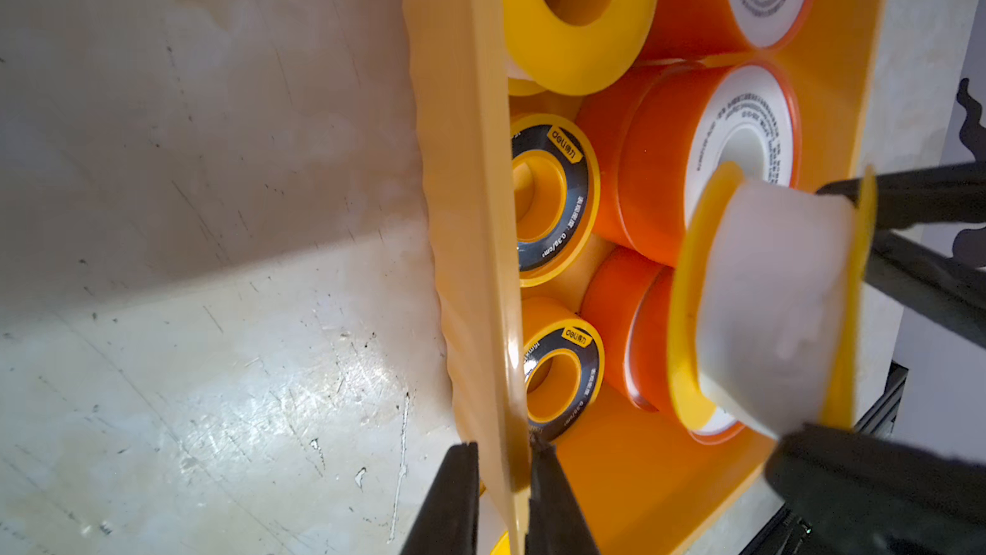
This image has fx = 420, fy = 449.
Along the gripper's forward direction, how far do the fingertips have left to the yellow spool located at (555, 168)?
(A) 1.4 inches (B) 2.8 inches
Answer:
B
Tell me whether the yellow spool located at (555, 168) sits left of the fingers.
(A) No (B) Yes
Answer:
A
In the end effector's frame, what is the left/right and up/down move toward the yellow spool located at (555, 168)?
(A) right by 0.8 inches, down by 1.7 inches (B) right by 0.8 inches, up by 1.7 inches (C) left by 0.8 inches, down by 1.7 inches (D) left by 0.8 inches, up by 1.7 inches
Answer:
B
